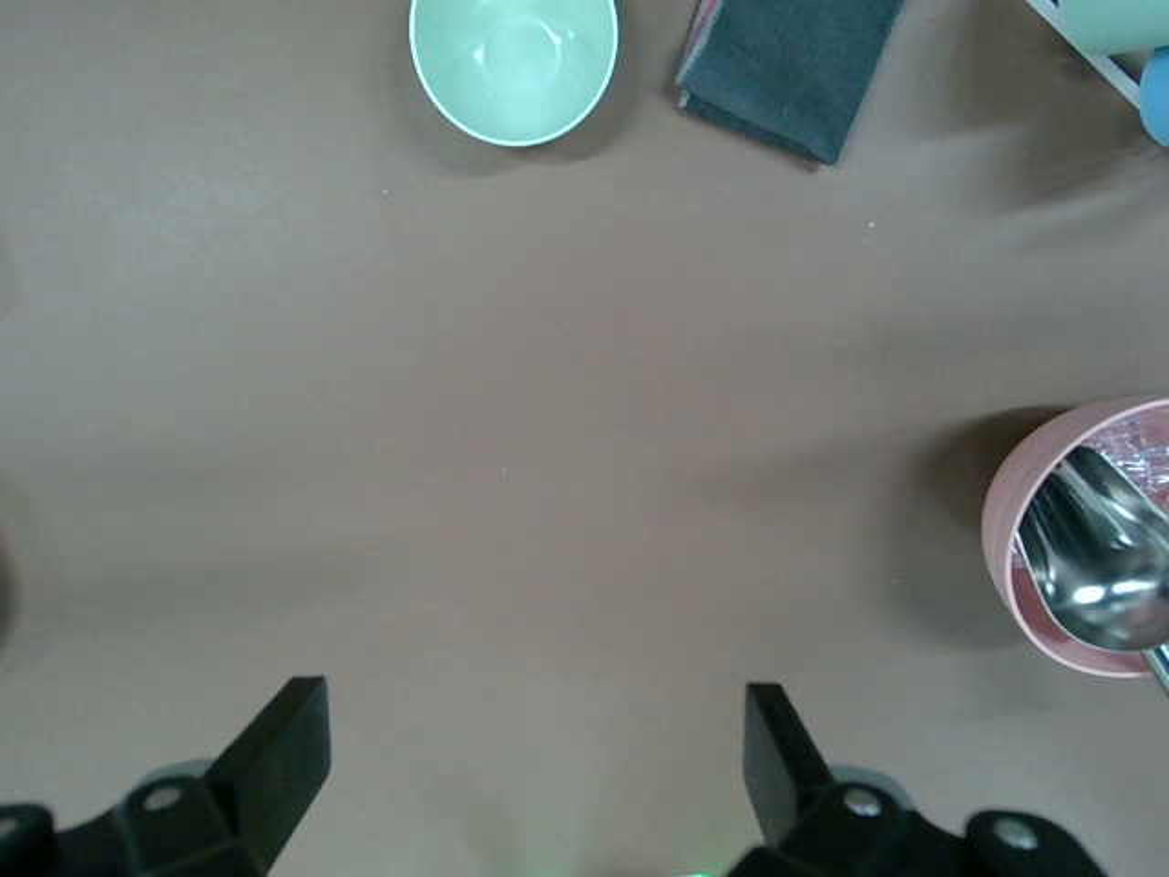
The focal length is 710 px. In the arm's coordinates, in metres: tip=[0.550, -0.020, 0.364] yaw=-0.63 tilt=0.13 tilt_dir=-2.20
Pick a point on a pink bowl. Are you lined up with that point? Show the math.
Pink bowl: pixel (1036, 455)
Where the gripper would land: (568, 400)
Offset right in the image ~ 0.314 m
Offset up in the image ~ -0.030 m
Image right, in the arm's axes = (cos(yaw), sin(yaw)) = (cos(-0.63), sin(-0.63)) = (0.808, -0.589)
Image up, in the arm's axes = (-sin(yaw), cos(yaw)) = (0.589, 0.808)
Move = offset right * image right + offset up * image up = 0.314 * (0.808, -0.589) + (-0.030) * (0.589, 0.808) = (0.236, -0.209) m
New position = tip + move = (0.550, -0.020) + (0.236, -0.209) = (0.786, -0.229) m
Distance to move = sqrt(0.236**2 + (-0.209)**2) = 0.315 m
Lined up (within 0.02 m)? 0.315 >= 0.02, so no
